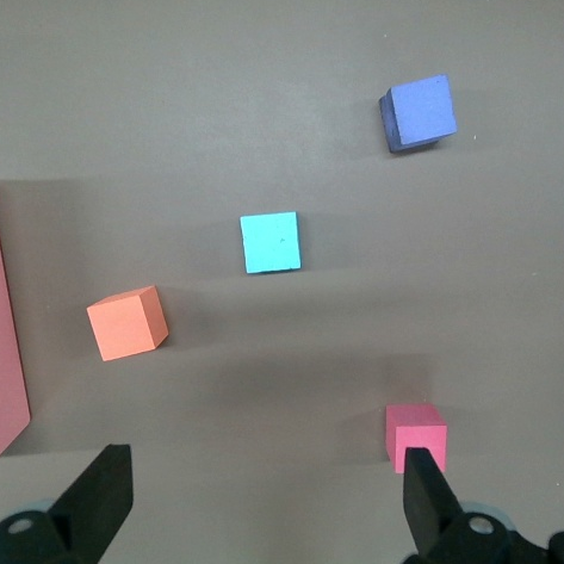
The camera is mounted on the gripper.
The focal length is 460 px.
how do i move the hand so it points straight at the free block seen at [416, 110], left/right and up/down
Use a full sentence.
The in-plane displacement between the gripper axis and the free block seen at [416, 110] amounts to 0.128 m to the right and 0.209 m up.

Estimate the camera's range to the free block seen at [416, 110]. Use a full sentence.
Seen from the camera, the free block seen at [416, 110] lies at a depth of 0.463 m.

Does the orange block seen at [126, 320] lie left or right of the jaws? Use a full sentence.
The orange block seen at [126, 320] lies to the gripper's left.

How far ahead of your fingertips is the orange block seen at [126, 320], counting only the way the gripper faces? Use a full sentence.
The along-axis distance from the fingertips to the orange block seen at [126, 320] works out to 0.332 m.

